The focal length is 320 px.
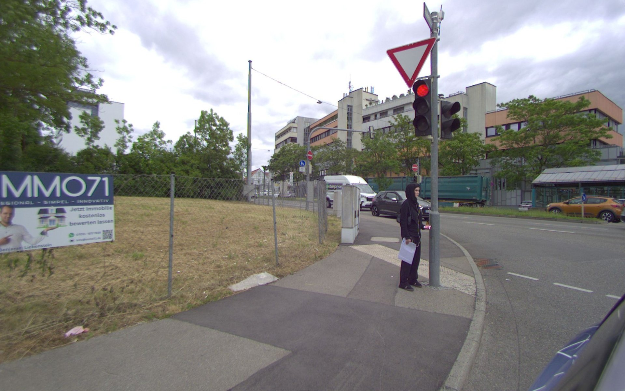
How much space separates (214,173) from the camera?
77.8ft

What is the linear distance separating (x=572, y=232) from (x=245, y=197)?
2125cm

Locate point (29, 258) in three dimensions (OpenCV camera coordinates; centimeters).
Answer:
(-395, 91, 458)

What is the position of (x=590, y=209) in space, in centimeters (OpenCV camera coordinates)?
(1729, 103, 1978)

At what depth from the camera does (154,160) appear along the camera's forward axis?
2269 cm

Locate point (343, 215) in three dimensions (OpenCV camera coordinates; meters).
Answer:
(0.90, 0.59, 8.23)

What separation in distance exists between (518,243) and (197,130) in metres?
23.7

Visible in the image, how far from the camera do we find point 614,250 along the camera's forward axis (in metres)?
7.80

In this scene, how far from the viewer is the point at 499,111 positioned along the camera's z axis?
51285mm

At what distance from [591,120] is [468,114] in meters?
21.0

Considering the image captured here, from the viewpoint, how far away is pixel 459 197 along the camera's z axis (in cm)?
3417

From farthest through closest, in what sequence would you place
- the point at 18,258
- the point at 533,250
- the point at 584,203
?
the point at 584,203 → the point at 533,250 → the point at 18,258

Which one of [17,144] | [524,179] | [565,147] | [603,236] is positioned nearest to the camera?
[603,236]

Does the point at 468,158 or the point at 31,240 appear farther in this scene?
the point at 468,158

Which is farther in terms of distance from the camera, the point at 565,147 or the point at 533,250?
the point at 565,147

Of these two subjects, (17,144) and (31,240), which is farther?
(17,144)

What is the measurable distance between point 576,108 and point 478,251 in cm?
4242

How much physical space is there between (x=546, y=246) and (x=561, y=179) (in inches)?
1051

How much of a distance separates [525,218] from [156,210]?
18.1 meters

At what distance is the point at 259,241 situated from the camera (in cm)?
717

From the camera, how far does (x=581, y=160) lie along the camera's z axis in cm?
3315

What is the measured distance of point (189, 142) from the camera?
25116mm

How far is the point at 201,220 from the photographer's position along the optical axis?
908 cm
